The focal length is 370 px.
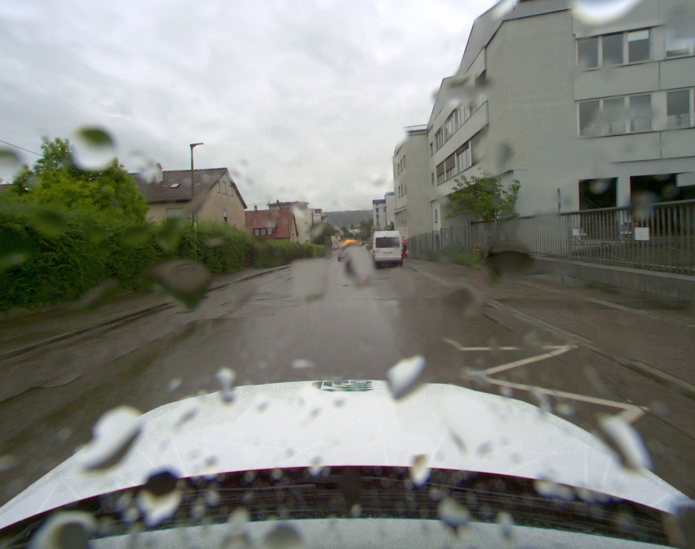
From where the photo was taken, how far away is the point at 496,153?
21.8 meters

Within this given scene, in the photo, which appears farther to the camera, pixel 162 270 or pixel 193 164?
pixel 193 164

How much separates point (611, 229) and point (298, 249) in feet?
127

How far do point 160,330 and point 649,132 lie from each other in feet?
75.3

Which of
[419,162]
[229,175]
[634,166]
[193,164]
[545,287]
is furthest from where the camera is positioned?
[419,162]

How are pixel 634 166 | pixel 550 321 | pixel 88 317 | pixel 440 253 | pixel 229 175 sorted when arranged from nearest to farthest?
pixel 550 321 → pixel 88 317 → pixel 634 166 → pixel 440 253 → pixel 229 175

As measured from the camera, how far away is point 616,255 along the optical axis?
9.90 meters

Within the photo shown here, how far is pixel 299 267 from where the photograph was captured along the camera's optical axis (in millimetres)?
31619

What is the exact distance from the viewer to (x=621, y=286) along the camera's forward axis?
9.89 m

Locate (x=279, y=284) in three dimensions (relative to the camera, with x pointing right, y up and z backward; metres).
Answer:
(-2.80, -0.35, -15.19)

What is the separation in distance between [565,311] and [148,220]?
1296 centimetres

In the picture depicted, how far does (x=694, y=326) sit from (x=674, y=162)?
17.0m

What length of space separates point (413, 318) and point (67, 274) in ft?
28.1

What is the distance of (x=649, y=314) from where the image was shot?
7443 millimetres

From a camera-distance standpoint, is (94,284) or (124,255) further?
(124,255)

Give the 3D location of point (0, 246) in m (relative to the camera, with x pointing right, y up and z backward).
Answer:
(-7.12, 0.57, -7.40)

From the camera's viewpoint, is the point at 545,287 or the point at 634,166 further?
the point at 634,166

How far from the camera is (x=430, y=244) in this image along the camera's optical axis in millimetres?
27492

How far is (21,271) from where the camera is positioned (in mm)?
7939

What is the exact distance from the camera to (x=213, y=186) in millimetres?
29717

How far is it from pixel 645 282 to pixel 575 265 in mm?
2704

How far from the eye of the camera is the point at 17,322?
26.2 ft

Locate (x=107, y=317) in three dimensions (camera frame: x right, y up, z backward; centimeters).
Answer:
(-559, -96, -862)
